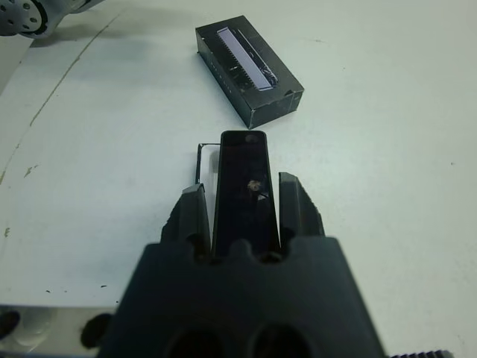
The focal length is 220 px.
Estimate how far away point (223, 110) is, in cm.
21.6
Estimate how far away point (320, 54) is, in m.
0.258
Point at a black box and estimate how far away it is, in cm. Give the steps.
Location: (258, 85)
Edge pixels: (221, 85), (273, 51)
Size in the image = sqrt((273 - 221)^2 + (85 - 51)^2) = 62 px
Real size: about 6.1 cm
Distance = focal length * real size / size in the image = 220 * 6.1 / 62 = 21.6 cm
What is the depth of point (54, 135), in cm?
19.0
